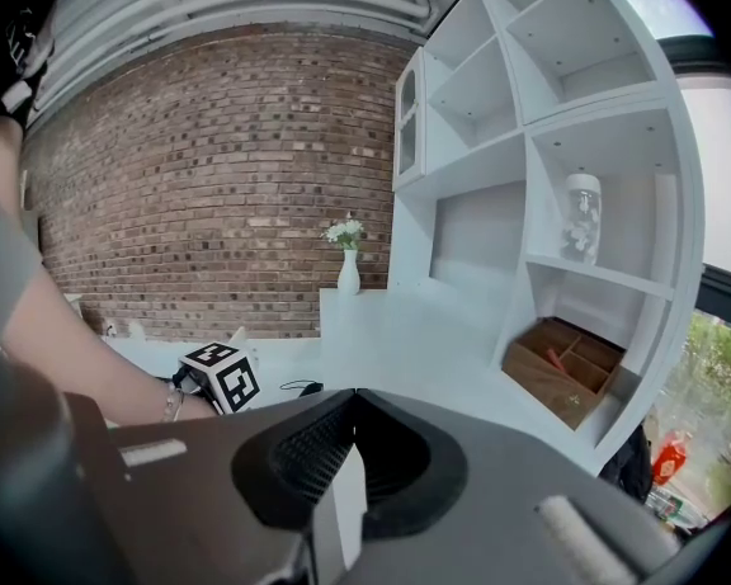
> depth check: pixel (405,364) vs pixel (317,270), which is farther
Options: pixel (317,270) | pixel (405,364)
pixel (317,270)
> From this vantage point, how far off is pixel (203,250)?
Options: 0.514 m | 0.324 m | 0.204 m | 0.816 m
0.816 m
> Tell me: pixel (230,225) or pixel (510,321), which is nearer the camera?
Options: pixel (230,225) | pixel (510,321)
pixel (510,321)
> Please estimate how far pixel (230,225) lies from pixel (251,222).
Options: 0.069 m | 0.197 m | 0.332 m | 0.117 m
0.117 m
